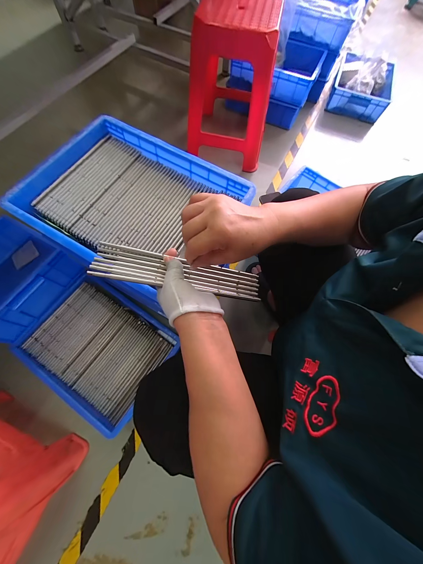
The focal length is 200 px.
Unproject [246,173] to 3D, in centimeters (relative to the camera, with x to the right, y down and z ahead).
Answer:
(16.9, -52.8, 96.8)

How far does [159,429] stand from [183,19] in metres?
1.863

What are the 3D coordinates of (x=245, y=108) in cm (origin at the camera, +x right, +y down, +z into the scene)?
(18.5, -94.2, 108.1)

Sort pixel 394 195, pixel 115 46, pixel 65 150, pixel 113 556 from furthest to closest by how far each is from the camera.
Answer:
1. pixel 115 46
2. pixel 113 556
3. pixel 65 150
4. pixel 394 195

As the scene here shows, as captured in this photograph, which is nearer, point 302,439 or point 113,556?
point 302,439

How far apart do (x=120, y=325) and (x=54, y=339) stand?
0.195 m

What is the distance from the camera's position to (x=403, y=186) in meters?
0.241

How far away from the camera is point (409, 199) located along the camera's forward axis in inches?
8.94

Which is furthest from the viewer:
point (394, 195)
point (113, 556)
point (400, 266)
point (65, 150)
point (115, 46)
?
point (115, 46)

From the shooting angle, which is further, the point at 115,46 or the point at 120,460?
the point at 115,46

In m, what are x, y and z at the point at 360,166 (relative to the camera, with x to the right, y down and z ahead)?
(1.268, -0.981, 1.696)

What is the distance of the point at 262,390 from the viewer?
0.323 metres

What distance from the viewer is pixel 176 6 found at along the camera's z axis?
1.068m

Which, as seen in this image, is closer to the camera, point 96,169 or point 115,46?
point 96,169

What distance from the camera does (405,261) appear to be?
0.494ft

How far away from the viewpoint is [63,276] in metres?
0.607

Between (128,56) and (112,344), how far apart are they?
1513mm

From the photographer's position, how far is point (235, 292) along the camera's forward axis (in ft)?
1.055

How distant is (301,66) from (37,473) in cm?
182.7

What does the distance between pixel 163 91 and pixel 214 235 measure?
62.34 inches

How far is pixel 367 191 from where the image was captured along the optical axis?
1.008ft

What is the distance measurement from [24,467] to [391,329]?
28.09 inches

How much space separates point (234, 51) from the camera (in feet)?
2.064
